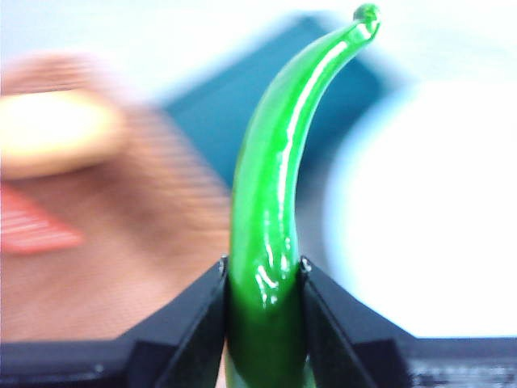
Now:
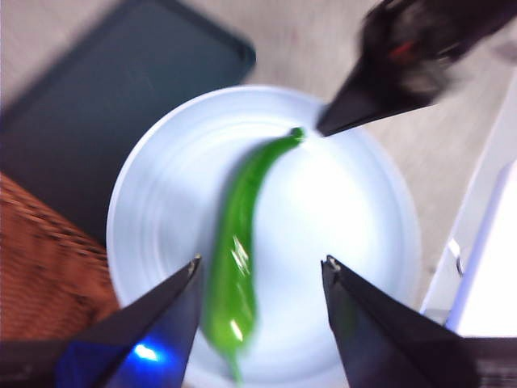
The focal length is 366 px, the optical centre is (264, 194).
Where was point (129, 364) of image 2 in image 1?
on the gripper
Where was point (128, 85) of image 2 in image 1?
hidden
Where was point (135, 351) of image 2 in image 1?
on the gripper
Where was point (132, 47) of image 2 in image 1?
hidden
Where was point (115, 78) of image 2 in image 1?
hidden
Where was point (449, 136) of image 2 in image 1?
out of view
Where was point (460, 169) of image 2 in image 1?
out of view
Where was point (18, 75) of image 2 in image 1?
[192, 70]
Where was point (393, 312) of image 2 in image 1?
on the gripper
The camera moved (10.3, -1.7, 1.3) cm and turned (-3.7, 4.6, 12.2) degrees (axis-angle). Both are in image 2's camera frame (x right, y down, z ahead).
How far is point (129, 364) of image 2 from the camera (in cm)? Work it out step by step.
In image 1: it moves with the camera, so can't triangulate
Estimated depth ≈ 7.3 cm
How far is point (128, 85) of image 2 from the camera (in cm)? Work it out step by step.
In image 1: hidden, so can't triangulate
Estimated depth ≈ 36.3 cm
